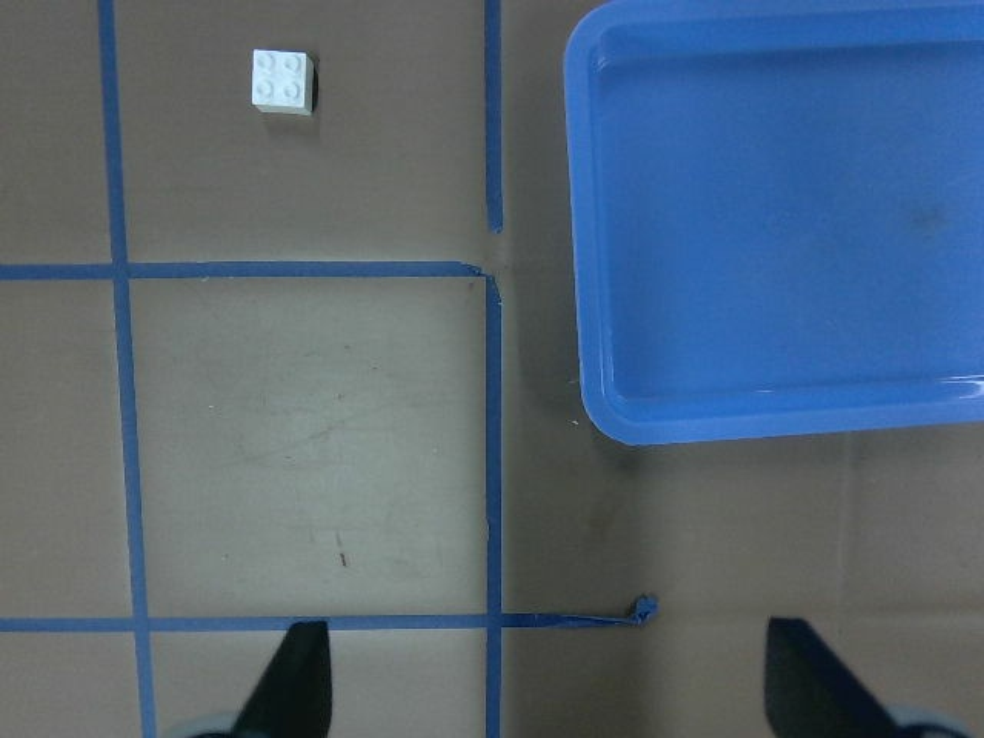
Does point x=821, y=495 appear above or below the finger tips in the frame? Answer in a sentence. Point x=821, y=495 appears above the finger tips in the frame.
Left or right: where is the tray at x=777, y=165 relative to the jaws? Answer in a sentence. The tray lies to the gripper's right.
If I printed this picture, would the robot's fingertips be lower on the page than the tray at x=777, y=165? Yes.
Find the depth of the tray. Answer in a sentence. The depth of the tray is 17.9 inches.
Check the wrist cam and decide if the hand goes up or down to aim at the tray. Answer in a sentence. Going by the hand-eye camera, the hand must shift toward the tray up.
